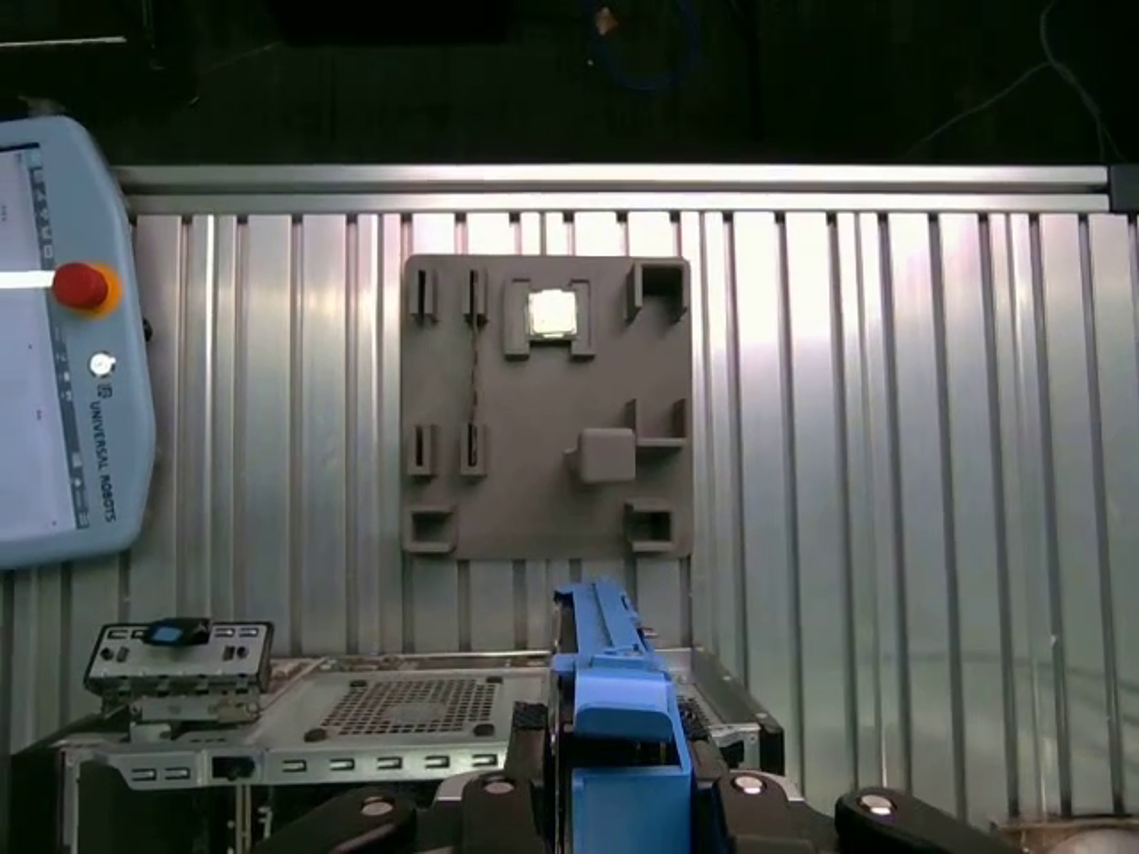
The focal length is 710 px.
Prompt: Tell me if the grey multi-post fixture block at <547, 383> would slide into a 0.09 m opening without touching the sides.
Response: No

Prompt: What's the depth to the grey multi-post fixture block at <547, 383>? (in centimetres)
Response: 50.1 cm

